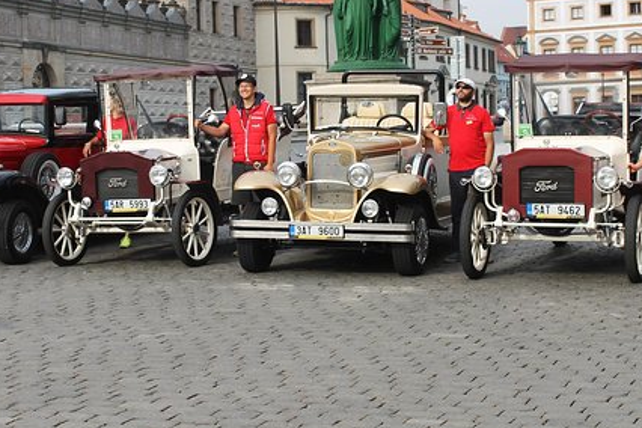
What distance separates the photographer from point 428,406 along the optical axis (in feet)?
23.0

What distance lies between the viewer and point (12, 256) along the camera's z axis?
13.9 meters

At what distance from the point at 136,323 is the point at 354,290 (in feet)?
8.17

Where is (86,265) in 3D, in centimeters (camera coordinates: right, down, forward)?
(-257, 57, 1380)

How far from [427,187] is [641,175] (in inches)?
84.8

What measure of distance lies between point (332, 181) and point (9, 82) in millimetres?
36090

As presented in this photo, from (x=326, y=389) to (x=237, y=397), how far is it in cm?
54

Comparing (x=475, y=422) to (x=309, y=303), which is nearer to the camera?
(x=475, y=422)

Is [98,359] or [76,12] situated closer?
[98,359]

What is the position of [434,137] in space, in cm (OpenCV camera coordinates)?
(124, -83, 1380)

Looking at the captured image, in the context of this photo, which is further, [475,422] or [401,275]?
[401,275]

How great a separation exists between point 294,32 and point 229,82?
58.3 meters

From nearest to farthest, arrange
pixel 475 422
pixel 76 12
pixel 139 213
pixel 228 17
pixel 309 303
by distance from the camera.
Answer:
pixel 475 422, pixel 309 303, pixel 139 213, pixel 76 12, pixel 228 17

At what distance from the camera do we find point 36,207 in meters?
14.5

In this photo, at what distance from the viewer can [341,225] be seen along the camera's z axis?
12.3m

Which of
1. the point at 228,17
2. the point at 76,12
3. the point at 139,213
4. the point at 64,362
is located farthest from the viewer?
the point at 228,17

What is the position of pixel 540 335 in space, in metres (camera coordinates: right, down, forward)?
(1.58, 0.87, 9.19)

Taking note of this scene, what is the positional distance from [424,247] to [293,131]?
2548mm

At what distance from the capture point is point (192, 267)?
1347cm

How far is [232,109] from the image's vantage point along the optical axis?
14290mm

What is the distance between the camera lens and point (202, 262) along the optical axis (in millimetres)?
13659

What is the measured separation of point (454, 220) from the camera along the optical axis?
13546 mm

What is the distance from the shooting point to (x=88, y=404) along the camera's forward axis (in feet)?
23.2
